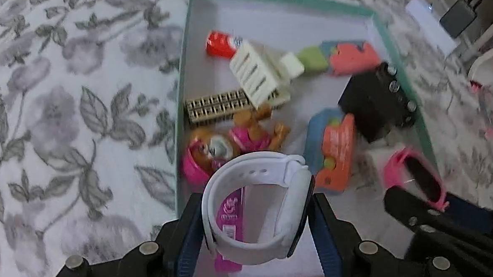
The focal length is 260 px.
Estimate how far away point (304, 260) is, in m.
0.181
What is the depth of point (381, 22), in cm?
27.6
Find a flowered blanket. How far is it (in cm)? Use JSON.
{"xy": [50, 70], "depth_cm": 20.5}
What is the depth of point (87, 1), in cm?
25.1
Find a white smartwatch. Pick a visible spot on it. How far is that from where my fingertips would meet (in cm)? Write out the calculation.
Where the fingertips would meet: pixel (255, 201), depth ≈ 13.1 cm
White smartwatch: pixel (262, 166), depth ≈ 13.3 cm
Ahead = object depth - fingertip depth = 13.3 - 13.1 = 0.2 cm
Right of the fingertips ≈ 0.4 cm
Down from the fingertips ≈ -1.8 cm
Distance = √(ahead² + right² + down²) = √(0.2² + 0.4² + (-1.8)²) = 1.9 cm
